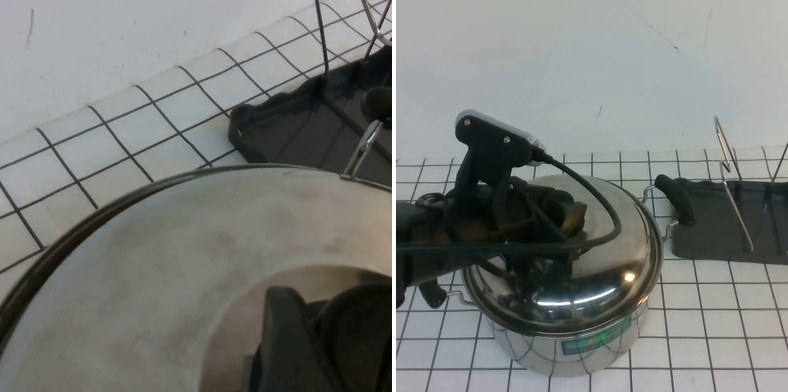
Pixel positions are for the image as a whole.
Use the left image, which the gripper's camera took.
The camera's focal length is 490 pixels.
In camera coordinates, the surface at (10,188) has a depth of 36.9cm.
Going straight from the surface at (51,199) to the surface at (290,34) covers 30.3cm.
The distance between the lens and the surface at (42,118) is 40.5cm.
The range from the camera to the surface at (334,123) is 43.7cm.
